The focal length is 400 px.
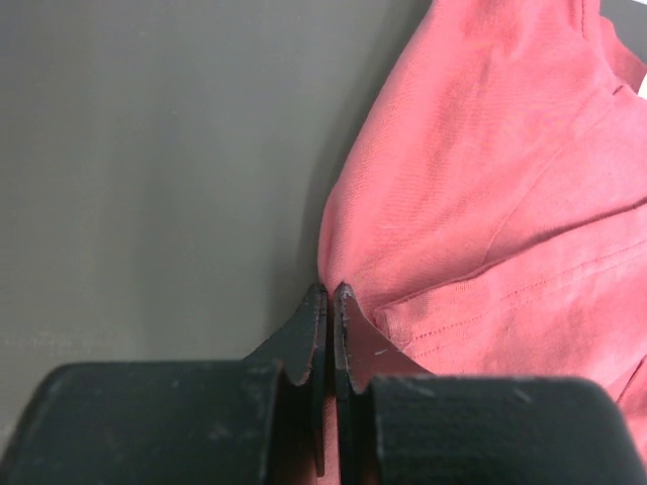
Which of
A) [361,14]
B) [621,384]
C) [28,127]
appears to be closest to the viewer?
[28,127]

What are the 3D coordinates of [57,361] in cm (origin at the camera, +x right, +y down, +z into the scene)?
(-8.6, 3.7, 12.3)

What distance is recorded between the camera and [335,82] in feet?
0.48

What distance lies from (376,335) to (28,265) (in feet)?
0.36

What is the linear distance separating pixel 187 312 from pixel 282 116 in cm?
7.6

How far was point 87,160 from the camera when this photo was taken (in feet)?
0.41

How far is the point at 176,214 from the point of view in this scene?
0.13 m

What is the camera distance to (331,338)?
3.91 inches

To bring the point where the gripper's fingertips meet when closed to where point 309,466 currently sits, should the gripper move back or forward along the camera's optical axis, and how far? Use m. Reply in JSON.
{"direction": "back", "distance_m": 0.078}

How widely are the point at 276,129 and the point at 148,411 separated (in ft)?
0.40

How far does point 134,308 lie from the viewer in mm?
129

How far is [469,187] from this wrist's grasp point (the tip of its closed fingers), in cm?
7.2

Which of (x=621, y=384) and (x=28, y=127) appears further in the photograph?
(x=621, y=384)

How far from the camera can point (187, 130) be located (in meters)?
0.13

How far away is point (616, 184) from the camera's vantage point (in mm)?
188

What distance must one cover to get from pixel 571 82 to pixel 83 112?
0.650 feet

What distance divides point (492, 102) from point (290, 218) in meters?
0.10

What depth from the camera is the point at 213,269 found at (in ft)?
0.45

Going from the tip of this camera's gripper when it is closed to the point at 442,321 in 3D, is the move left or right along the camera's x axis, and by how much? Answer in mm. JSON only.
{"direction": "right", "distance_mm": 43}

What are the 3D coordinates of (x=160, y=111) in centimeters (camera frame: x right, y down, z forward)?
(-5.6, -4.4, 13.0)

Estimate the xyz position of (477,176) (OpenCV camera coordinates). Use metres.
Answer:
(0.061, -0.028, 0.162)

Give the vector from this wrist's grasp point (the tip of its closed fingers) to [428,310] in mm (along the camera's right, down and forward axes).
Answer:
(37, 6, 0)

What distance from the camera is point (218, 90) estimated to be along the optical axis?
13.5 cm

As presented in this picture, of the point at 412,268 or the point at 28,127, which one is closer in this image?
the point at 28,127

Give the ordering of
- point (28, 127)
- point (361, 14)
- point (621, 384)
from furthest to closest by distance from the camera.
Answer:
1. point (621, 384)
2. point (361, 14)
3. point (28, 127)

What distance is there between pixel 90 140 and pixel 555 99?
0.19 metres

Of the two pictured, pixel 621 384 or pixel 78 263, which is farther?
pixel 621 384
